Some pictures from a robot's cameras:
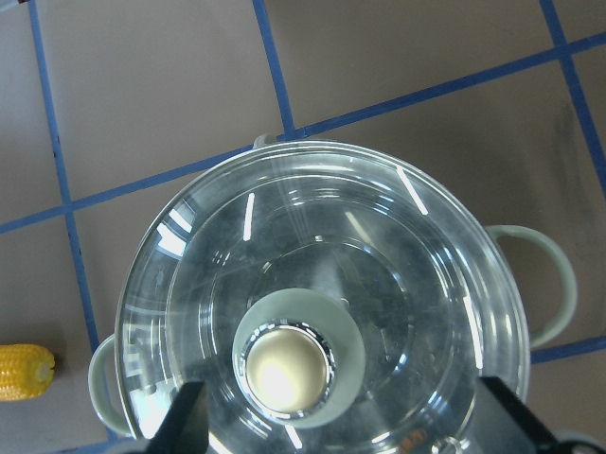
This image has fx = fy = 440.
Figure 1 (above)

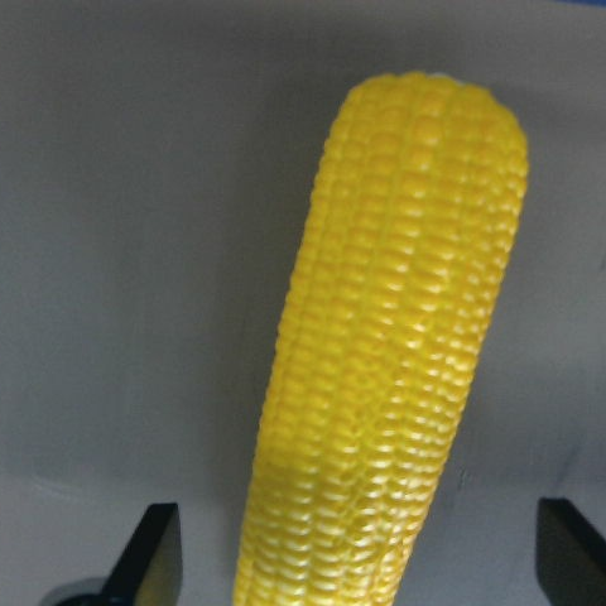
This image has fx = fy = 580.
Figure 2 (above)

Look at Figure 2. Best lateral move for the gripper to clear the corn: left.
